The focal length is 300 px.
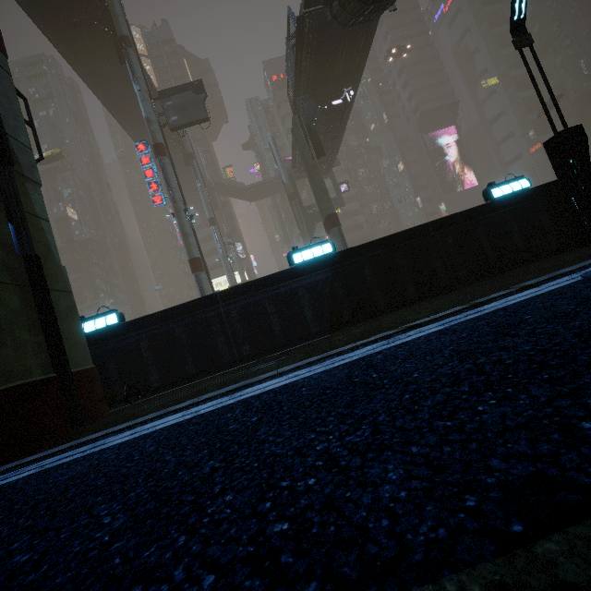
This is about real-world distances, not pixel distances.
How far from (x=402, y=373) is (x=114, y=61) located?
3859 centimetres

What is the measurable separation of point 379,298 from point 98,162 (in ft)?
289

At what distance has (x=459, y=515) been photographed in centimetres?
83

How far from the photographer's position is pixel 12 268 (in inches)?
214

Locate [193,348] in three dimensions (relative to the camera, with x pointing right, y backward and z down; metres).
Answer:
(-2.57, -7.44, 1.34)

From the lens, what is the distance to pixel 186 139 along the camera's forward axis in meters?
38.0

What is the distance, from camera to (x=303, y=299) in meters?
7.64

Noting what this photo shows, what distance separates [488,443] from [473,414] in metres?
0.26

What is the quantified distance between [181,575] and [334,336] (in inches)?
233

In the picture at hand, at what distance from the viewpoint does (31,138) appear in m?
65.1

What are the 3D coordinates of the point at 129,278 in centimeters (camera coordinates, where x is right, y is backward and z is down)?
(-3863, -6888, -398)

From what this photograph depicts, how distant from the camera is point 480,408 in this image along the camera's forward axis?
137cm

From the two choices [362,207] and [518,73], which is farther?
[518,73]

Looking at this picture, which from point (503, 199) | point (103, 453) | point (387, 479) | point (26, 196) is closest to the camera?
point (387, 479)

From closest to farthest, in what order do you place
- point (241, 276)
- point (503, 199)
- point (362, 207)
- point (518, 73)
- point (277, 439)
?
point (277, 439), point (503, 199), point (241, 276), point (362, 207), point (518, 73)

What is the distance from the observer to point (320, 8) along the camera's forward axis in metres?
17.9

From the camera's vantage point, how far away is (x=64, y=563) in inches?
49.7

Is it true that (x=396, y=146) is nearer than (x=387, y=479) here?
No

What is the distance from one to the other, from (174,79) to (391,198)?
5449 cm

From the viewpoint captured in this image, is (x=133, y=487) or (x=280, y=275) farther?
(x=280, y=275)

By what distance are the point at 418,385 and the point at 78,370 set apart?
6.85 m

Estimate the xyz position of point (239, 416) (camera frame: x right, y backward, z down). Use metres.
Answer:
(-0.51, -2.69, 1.10)

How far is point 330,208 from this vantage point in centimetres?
2164
